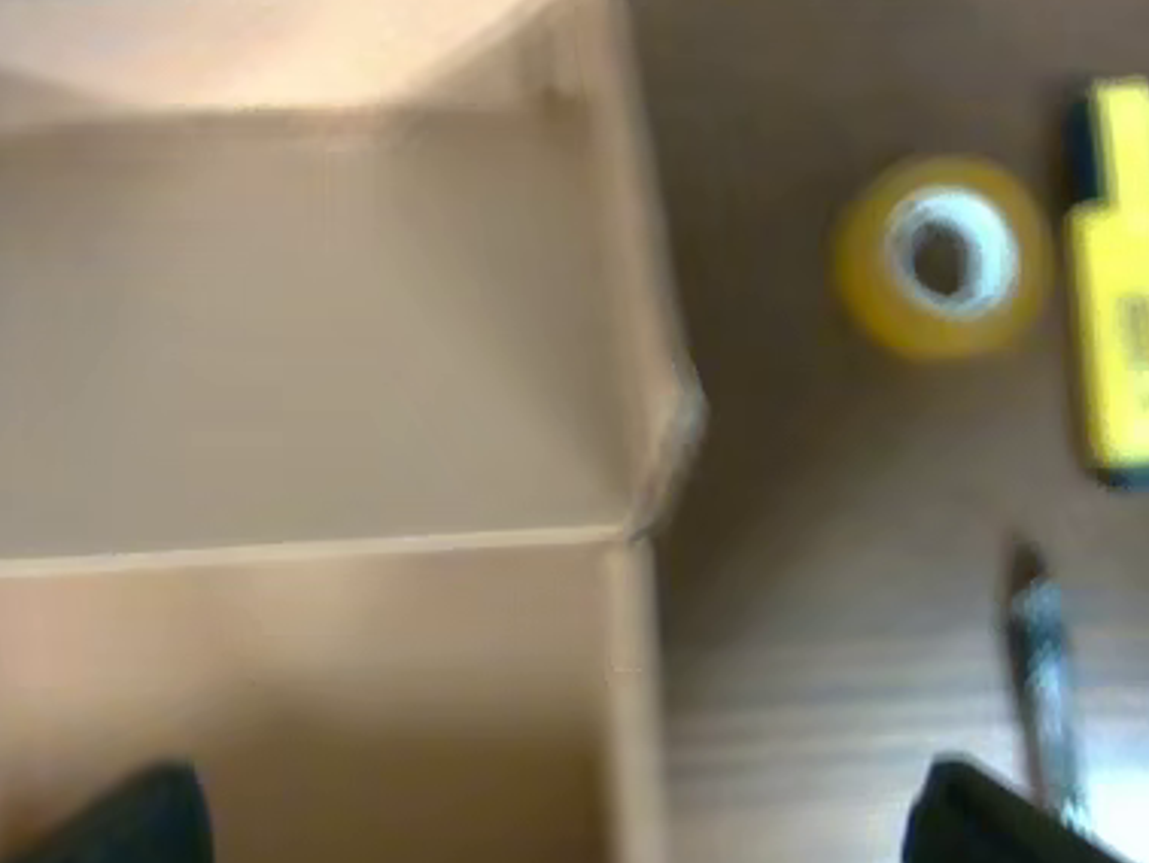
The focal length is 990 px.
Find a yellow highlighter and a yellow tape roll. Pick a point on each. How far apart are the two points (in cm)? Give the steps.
Yellow highlighter: at (1132, 329), depth ~ 28.4 cm
Yellow tape roll: at (943, 259), depth ~ 29.7 cm
Difference across the image ~ 5.5 cm
Depth difference = 29.7 - 28.4 = 1.3 cm
Distance = sqrt(difference across the image**2 + depth difference**2) = sqrt(5.5**2 + 1.3**2) = 5.7 cm
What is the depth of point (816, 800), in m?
0.301
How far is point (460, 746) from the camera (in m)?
0.299
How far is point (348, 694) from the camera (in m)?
0.298
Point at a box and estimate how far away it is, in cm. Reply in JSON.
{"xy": [153, 405], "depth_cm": 21.5}
